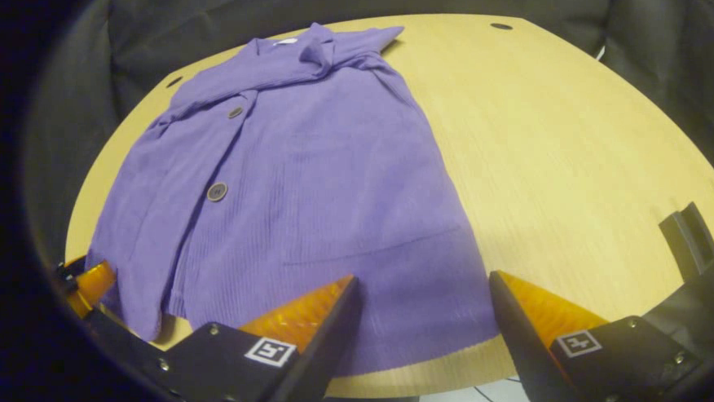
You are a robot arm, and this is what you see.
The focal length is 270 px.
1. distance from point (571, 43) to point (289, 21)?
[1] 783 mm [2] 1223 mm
1
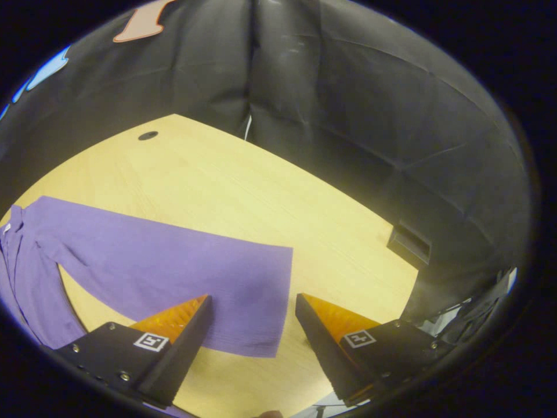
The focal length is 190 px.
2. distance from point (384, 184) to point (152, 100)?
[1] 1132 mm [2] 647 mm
2
